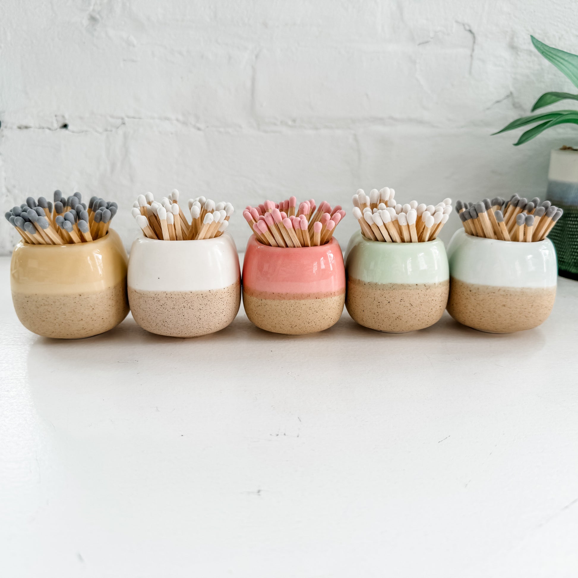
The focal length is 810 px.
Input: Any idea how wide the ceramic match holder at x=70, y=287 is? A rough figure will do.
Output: 61 mm
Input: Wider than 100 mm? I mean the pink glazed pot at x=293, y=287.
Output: No
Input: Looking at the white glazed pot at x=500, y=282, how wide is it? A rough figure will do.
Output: 59 mm
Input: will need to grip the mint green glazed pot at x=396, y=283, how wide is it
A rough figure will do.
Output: 57 mm
